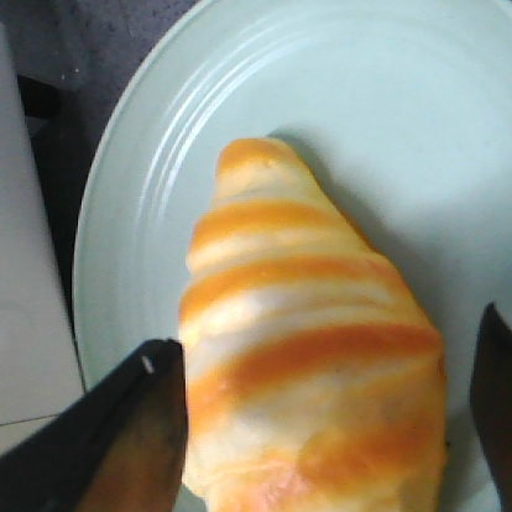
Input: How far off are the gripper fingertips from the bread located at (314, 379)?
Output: About 21mm
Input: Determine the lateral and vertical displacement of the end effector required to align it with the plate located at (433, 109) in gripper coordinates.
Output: Right: 34mm and up: 35mm
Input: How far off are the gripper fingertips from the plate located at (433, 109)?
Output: About 102mm
